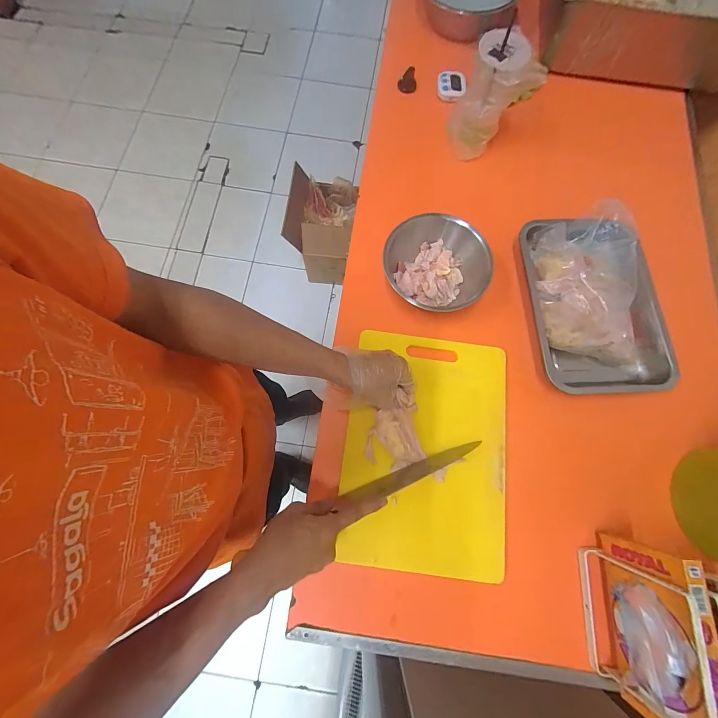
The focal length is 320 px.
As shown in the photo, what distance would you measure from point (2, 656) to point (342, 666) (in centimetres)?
133.4

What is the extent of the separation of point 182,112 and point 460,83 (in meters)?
1.815

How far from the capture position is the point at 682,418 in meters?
0.544

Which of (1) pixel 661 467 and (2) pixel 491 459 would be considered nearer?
(2) pixel 491 459

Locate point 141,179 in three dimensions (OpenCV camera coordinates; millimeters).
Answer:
(-1184, -975, 1733)

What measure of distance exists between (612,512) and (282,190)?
178.0cm

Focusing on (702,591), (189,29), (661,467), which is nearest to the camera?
(702,591)

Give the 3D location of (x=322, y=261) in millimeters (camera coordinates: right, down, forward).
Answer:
(-154, -408, 1334)

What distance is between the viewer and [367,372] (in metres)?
0.420

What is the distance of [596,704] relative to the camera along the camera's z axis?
2.183 ft

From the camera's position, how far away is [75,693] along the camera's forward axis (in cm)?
27.1

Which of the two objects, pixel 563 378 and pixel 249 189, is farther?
pixel 249 189

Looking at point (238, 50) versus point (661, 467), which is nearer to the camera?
point (661, 467)

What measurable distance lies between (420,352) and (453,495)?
23.0 centimetres

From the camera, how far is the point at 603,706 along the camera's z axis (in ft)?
2.161

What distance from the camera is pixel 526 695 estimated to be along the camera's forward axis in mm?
682

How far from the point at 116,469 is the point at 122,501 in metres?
0.029

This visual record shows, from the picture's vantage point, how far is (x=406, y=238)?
558mm

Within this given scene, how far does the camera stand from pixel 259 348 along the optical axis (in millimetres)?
382

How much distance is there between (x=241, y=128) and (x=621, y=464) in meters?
2.200

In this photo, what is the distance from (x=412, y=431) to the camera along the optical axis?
0.490 metres

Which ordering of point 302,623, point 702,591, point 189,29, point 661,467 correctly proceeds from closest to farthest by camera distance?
point 702,591, point 302,623, point 661,467, point 189,29

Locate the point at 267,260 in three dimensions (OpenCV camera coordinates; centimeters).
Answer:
(-44.4, -47.9, 154.9)
